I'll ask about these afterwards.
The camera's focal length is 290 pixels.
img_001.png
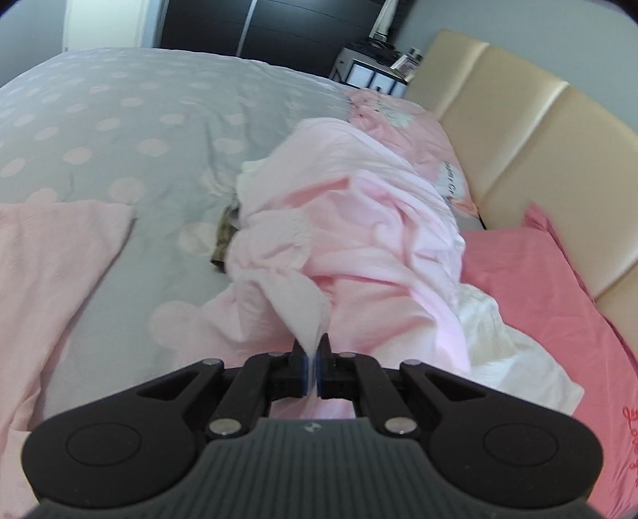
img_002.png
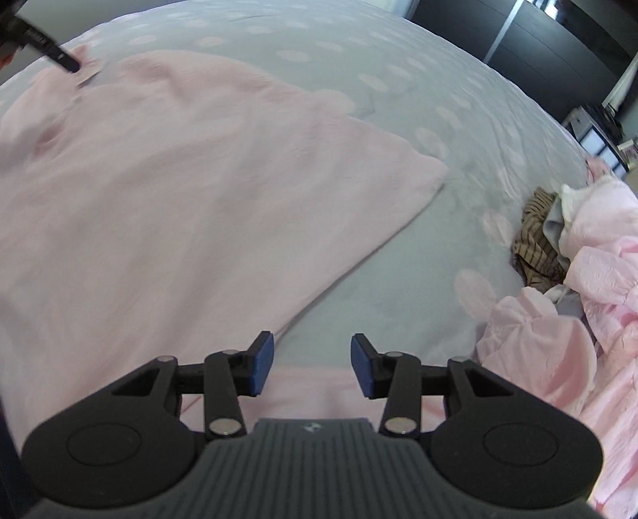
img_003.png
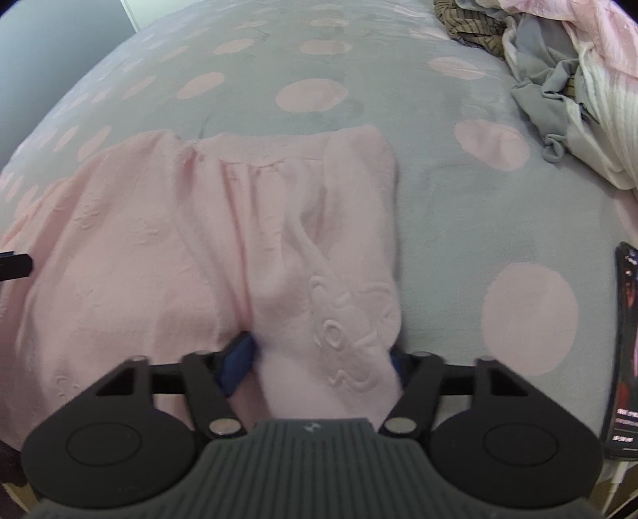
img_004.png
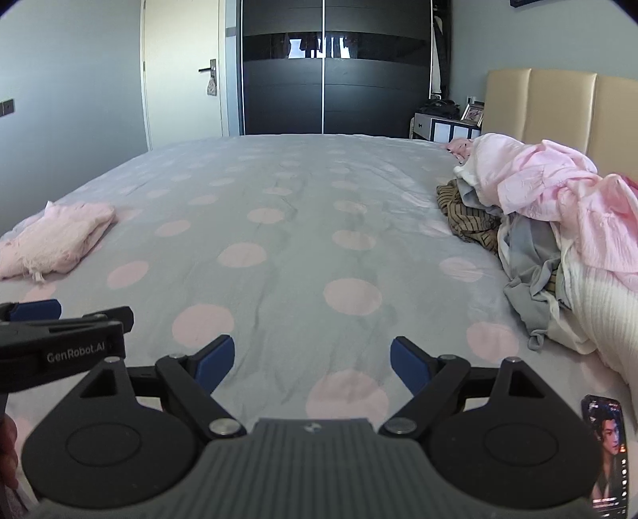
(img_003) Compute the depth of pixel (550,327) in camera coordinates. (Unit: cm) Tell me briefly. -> Depth: 12.6 cm.
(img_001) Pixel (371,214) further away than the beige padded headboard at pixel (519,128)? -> no
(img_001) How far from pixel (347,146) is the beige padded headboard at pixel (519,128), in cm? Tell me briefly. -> Somewhere around 74.0 cm.
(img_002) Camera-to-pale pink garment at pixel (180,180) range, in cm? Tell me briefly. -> 26.6 cm.
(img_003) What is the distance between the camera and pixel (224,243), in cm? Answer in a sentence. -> That's 13.9 cm.
